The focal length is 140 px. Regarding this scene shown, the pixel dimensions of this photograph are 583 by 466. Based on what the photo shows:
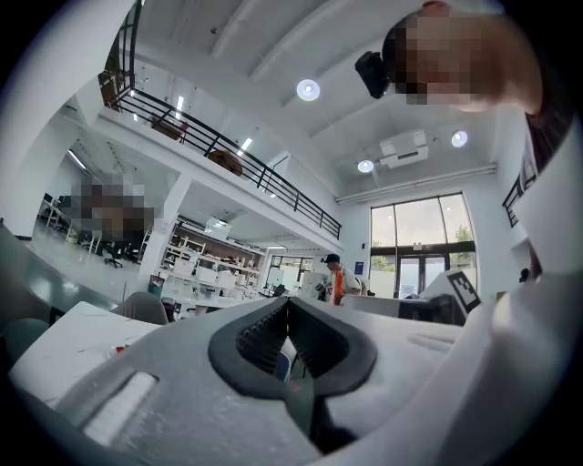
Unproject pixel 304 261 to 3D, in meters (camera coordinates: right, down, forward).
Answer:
(0.740, 1.477, 6.542)

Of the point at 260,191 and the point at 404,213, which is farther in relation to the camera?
the point at 404,213

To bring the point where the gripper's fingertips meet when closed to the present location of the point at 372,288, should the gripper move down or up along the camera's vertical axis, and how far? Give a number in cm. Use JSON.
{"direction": "down", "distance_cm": 190.1}

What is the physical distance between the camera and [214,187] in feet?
7.42

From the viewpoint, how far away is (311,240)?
12.935ft

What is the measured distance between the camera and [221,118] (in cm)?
382.4

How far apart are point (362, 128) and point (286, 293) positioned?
7.23 metres

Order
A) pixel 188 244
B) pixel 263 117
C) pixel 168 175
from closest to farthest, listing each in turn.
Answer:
pixel 168 175 < pixel 263 117 < pixel 188 244

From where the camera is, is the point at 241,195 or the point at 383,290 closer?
the point at 241,195

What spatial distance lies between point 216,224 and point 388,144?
5.00m

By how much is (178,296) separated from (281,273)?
5.56 m

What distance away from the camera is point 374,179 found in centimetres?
444.2

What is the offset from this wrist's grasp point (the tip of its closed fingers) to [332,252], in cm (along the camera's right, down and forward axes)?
(149.2, 69.9, 458.1)

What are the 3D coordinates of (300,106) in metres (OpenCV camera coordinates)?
(0.335, -3.882, 3.414)

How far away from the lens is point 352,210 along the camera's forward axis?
544.9cm

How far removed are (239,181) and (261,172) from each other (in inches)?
33.36

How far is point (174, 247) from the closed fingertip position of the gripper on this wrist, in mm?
2566

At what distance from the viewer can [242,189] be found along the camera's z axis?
2597mm

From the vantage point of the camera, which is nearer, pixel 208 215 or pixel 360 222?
pixel 208 215

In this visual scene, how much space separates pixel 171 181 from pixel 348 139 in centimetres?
531.1

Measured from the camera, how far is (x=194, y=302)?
1.95 m

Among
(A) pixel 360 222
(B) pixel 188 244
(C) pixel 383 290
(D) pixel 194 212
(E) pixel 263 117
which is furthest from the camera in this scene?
(B) pixel 188 244

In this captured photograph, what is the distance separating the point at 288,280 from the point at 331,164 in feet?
18.80

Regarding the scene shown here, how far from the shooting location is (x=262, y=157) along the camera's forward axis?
17.459 ft

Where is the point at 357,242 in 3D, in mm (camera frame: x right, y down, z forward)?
(2547, 423, 4828)

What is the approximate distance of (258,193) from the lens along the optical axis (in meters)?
2.78

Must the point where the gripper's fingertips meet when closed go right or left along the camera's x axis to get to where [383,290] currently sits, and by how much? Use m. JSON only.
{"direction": "right", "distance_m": 3.093}
